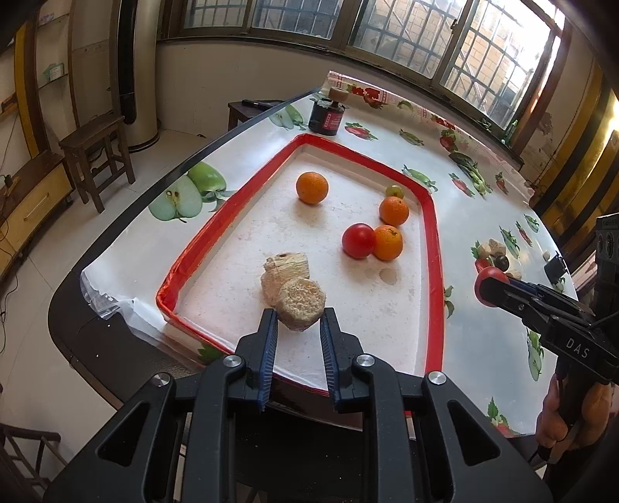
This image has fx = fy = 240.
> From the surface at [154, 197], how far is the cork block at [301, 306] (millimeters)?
190 mm.
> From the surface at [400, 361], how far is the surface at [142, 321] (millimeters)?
200 mm.
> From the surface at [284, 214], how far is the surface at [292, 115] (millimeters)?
259 mm.
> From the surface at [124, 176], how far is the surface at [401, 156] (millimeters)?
1672 mm.
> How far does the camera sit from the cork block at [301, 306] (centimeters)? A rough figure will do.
11 cm.
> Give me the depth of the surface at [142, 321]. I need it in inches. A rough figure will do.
5 in.
